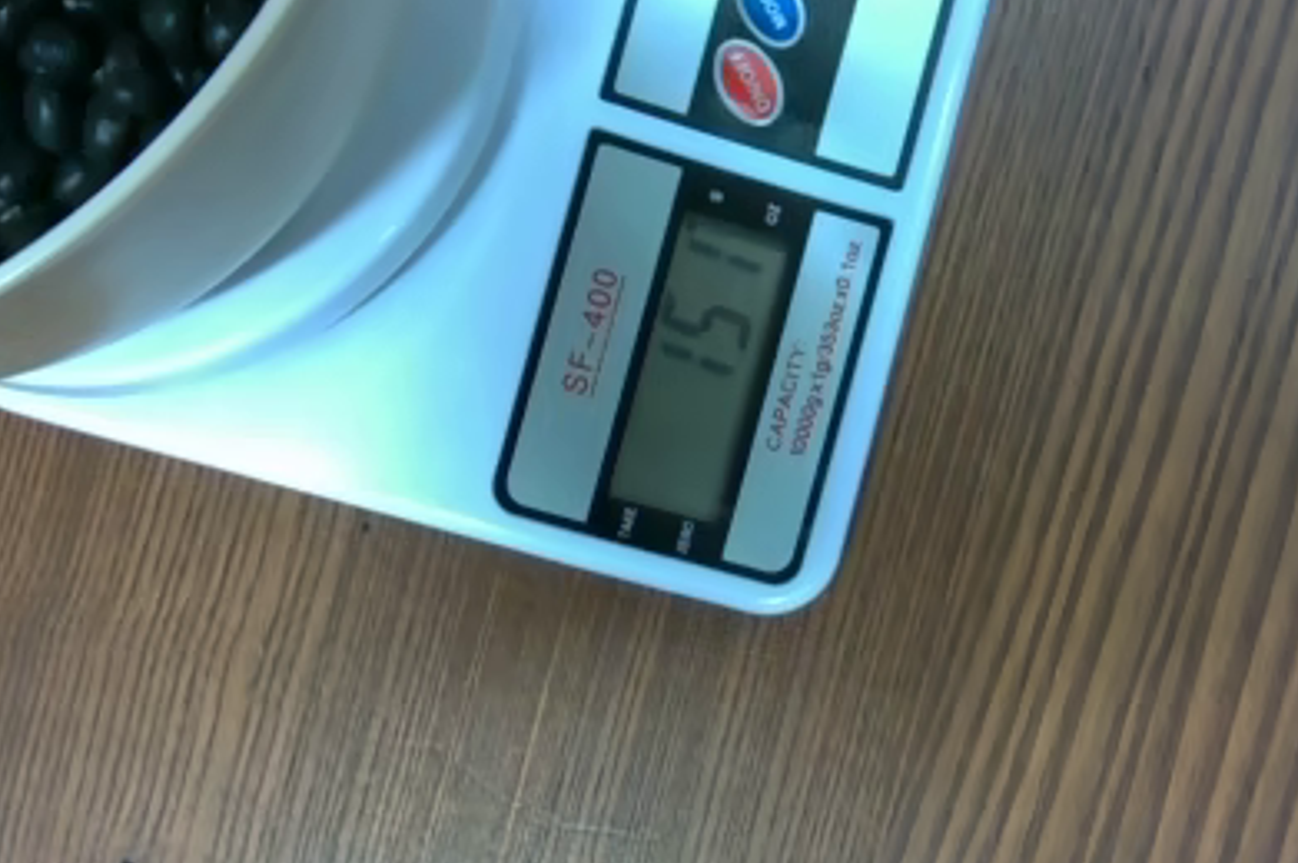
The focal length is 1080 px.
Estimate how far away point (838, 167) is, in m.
0.188
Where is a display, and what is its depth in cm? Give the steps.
Location: (705, 360)
Edges: (668, 510), (739, 227)
Size in the image = √((739 − 668)² + (510 − 227)²) = 292 px
Actual size ≈ 5.1 cm
Depth = focal length × actual size ÷ size in the image = 1080 × 5.1 ÷ 292 = 18.9 cm
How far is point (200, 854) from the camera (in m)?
0.208
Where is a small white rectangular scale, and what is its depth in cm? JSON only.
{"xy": [592, 393], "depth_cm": 18.7}
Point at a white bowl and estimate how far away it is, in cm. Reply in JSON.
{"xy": [187, 180], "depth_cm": 11.0}
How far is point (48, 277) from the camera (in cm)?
10.7
